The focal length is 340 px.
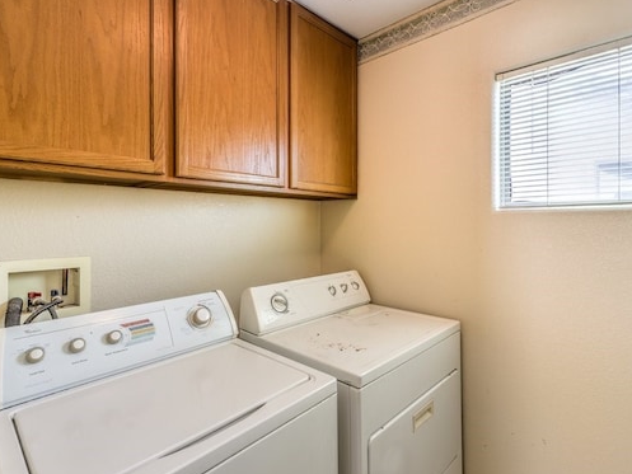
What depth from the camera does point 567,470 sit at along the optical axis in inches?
48.9

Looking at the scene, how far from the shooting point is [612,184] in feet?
3.82

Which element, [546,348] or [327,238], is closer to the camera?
[546,348]

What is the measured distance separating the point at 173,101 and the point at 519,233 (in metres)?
1.42

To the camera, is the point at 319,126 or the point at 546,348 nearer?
the point at 546,348

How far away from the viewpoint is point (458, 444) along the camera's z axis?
146cm

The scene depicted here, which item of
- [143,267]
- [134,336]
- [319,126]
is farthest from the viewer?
[319,126]

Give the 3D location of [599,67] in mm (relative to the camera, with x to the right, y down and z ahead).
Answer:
(1029, -612, 1191)

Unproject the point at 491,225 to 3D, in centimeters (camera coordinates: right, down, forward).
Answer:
(76, -5, 143)

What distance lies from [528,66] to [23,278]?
6.67ft

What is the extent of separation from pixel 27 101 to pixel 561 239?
1.78m

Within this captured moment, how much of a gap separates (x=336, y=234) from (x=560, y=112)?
1.23 meters

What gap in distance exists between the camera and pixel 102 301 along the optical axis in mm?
1308

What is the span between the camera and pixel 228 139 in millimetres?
1320

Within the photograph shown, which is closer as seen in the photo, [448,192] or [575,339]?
[575,339]

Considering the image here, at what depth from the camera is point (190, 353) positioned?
1.20m

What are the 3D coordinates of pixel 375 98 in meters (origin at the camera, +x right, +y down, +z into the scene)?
(0.33, -0.76, 1.84)

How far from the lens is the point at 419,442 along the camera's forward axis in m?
1.22

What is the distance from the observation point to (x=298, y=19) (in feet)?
5.15

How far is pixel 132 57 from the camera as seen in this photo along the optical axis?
1.09 metres

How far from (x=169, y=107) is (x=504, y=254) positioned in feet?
4.64

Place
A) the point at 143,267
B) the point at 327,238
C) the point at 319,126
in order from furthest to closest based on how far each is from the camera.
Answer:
the point at 327,238
the point at 319,126
the point at 143,267

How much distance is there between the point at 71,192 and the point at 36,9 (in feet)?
1.87
